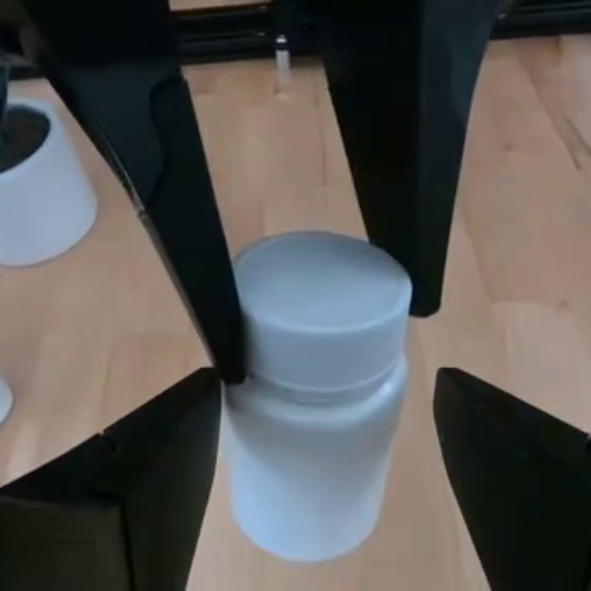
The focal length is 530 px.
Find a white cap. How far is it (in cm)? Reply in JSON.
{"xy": [324, 306], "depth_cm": 9.4}
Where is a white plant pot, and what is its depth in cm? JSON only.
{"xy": [17, 197], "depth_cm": 32.7}
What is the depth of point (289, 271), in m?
0.102
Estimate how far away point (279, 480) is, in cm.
11.1
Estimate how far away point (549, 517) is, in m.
0.066
